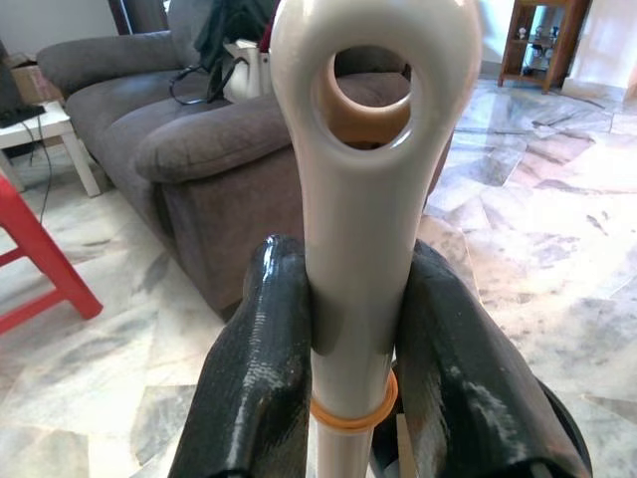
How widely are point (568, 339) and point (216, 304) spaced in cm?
86.0

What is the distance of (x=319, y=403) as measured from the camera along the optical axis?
10.2 cm

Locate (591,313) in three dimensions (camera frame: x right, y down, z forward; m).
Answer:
(0.696, 0.196, 1.045)

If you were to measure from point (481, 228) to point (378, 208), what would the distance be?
4.621 feet

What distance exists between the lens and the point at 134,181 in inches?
39.72

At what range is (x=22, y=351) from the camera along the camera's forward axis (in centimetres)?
106.6

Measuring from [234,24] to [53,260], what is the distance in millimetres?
782

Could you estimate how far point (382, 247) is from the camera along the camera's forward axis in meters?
0.070

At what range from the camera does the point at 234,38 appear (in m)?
1.141

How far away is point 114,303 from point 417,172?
1303 mm

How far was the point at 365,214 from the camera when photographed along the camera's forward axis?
0.065 meters

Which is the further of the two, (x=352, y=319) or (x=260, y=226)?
(x=260, y=226)

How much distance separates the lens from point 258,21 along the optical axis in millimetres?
1028

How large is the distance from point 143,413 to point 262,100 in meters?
0.742

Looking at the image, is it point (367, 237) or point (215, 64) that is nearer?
point (367, 237)

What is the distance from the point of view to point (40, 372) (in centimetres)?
100.4

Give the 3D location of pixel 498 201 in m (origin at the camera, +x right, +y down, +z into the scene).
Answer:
(0.651, -0.130, 1.498)

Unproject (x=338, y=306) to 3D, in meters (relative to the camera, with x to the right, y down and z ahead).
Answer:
(0.003, 0.013, 0.078)

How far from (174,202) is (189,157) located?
5.42 inches

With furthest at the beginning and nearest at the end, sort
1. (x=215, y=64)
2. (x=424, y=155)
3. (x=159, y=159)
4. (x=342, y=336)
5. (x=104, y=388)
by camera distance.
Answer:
(x=215, y=64), (x=104, y=388), (x=159, y=159), (x=342, y=336), (x=424, y=155)

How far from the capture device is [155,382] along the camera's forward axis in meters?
0.959

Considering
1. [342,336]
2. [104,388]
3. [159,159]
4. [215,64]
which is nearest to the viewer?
[342,336]
